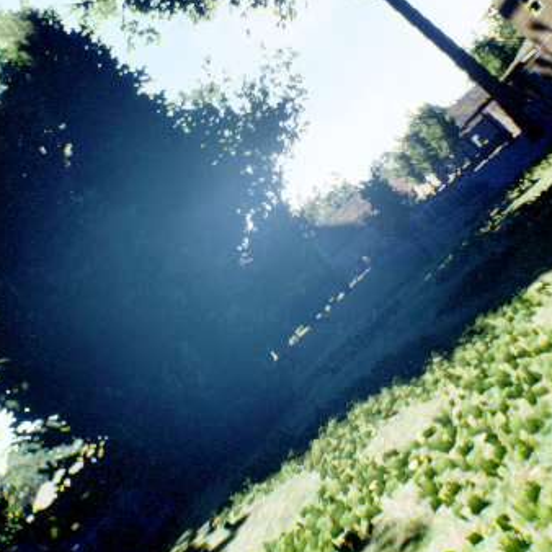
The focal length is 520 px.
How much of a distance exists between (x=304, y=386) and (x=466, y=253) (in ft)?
18.2

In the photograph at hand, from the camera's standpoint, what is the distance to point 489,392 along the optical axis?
4136mm

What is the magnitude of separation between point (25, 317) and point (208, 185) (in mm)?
14813

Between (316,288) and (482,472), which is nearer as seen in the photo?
(482,472)

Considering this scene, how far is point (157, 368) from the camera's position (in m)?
14.6

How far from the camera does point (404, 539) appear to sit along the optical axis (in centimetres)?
356

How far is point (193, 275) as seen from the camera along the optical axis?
2542cm

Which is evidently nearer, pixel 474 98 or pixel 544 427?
pixel 544 427

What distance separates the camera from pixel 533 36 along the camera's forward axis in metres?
29.6

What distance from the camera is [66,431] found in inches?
540

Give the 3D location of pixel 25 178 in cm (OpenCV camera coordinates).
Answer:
(-713, -283, 1462)

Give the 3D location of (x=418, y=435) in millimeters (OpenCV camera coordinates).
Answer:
(1171, 1247, 4599)

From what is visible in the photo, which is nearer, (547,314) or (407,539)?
(407,539)

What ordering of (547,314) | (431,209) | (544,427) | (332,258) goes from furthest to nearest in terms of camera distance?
1. (332,258)
2. (431,209)
3. (547,314)
4. (544,427)

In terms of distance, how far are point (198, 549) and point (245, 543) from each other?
2.02 metres

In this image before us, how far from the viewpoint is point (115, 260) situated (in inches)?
529

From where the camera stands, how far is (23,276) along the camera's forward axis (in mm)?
14249

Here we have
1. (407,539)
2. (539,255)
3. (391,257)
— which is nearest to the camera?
(407,539)

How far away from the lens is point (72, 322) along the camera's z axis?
12.6 m

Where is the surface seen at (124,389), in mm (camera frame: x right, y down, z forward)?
(-3796, 2694, 13932)

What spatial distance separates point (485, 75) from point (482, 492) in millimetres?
20585

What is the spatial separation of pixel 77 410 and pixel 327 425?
7880 millimetres

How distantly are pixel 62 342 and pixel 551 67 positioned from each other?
3203cm
